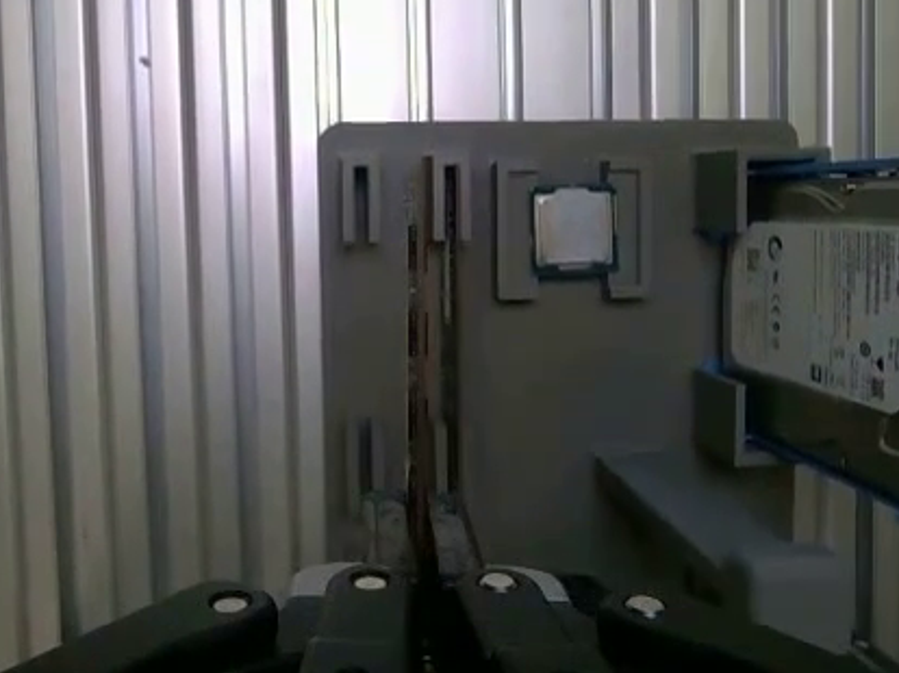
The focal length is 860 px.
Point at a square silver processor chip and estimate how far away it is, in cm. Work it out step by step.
Location: (576, 226)
Edges: (574, 187), (574, 272)
Size in the image = 272 - 187 = 85 px
True size ≈ 3.5 cm
Distance = focal length * true size / size in the image = 860 * 3.5 / 85 = 35.4 cm
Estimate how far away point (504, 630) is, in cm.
9.7
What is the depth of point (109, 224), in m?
0.360
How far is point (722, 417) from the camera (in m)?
0.343
